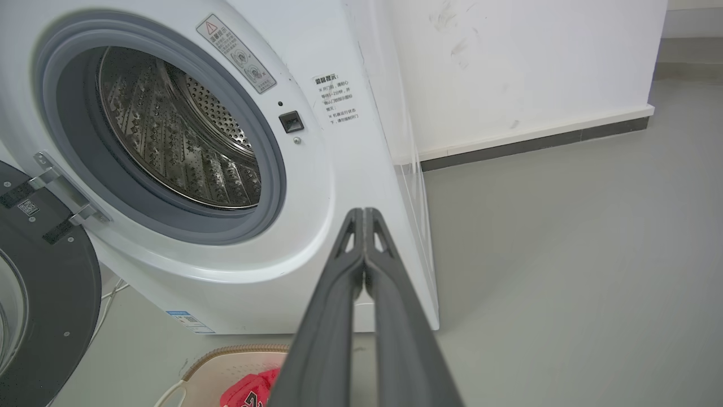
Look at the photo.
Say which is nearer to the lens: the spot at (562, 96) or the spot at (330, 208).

The spot at (330, 208)

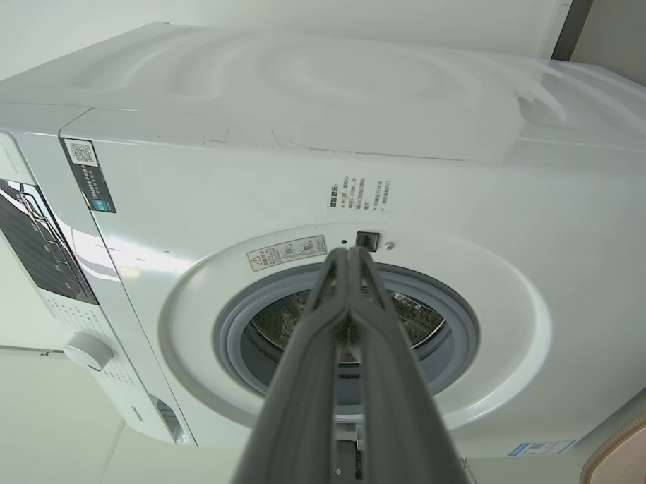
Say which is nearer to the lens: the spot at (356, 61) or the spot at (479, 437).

The spot at (356, 61)

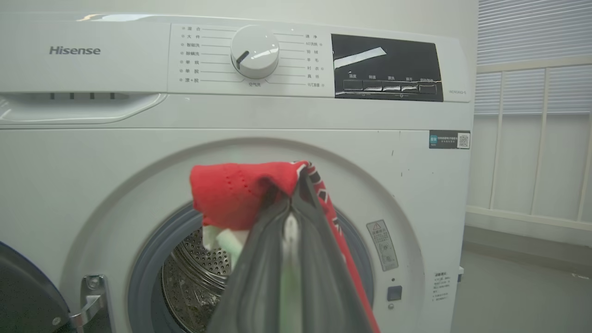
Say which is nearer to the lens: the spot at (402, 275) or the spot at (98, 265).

The spot at (98, 265)

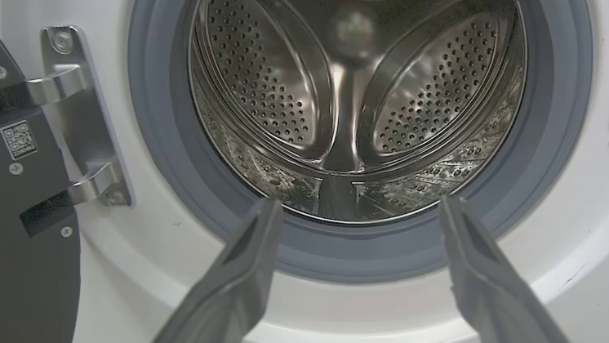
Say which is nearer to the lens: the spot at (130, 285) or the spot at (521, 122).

The spot at (521, 122)

